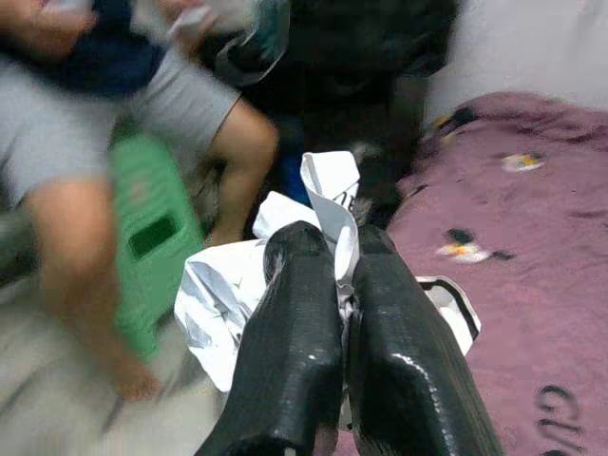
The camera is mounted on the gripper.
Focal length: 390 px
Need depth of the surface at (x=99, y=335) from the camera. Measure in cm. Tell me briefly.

The camera is separated from the surface at (x=99, y=335) by 78.9 centimeters.

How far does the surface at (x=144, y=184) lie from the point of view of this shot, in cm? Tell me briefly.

The camera sees the surface at (x=144, y=184) at a depth of 91.5 centimeters.

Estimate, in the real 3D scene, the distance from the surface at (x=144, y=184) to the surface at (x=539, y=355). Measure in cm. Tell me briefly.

The distance of the surface at (x=144, y=184) from the surface at (x=539, y=355) is about 84.2 centimeters.

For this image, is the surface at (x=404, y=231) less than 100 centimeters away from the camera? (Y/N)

Y.

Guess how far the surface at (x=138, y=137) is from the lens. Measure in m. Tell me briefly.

The camera is separated from the surface at (x=138, y=137) by 0.887 meters.

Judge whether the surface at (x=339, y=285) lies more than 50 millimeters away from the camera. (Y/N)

Y.

